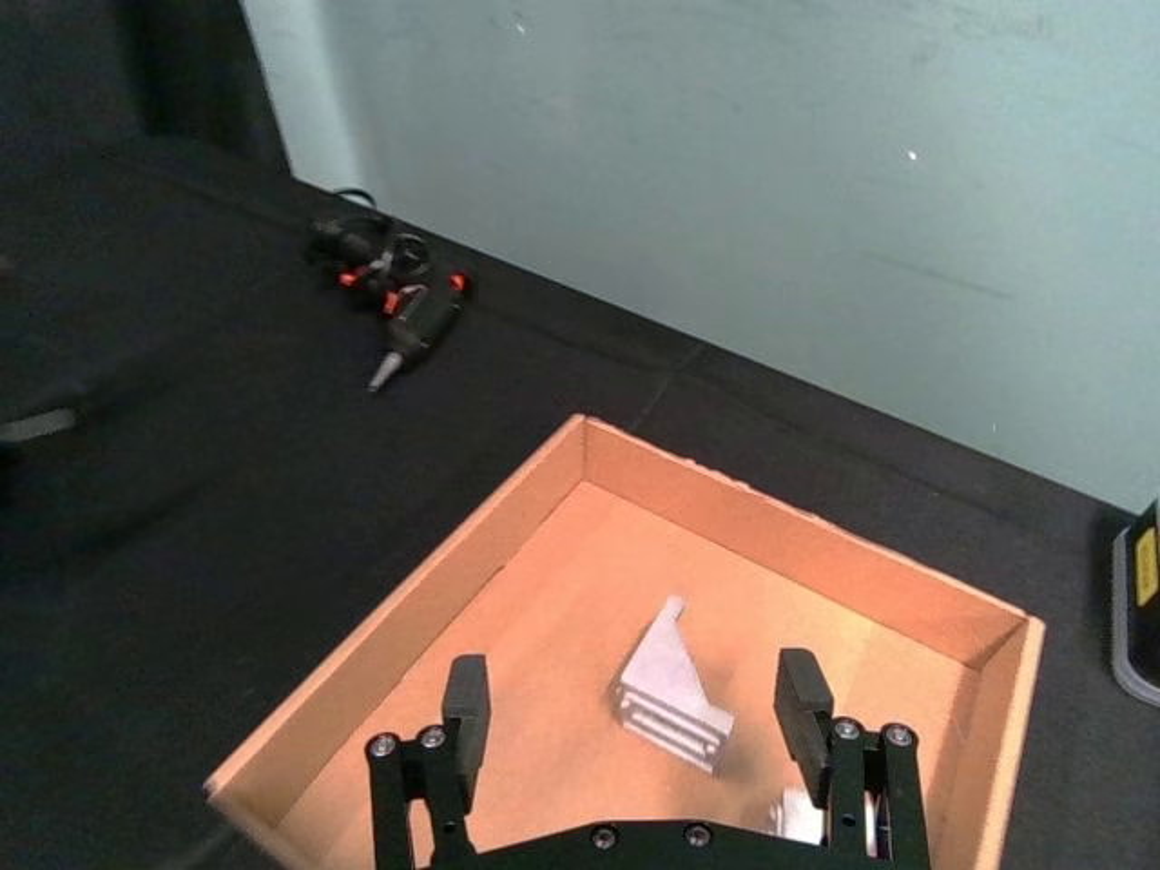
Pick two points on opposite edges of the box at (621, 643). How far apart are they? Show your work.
Physical size: about 24.3 cm
Edges: (343, 643), (1041, 643)
Apparent size = 1041 - 343 = 698 px
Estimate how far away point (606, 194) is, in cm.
76.6
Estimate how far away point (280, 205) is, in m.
0.555
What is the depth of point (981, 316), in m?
0.603
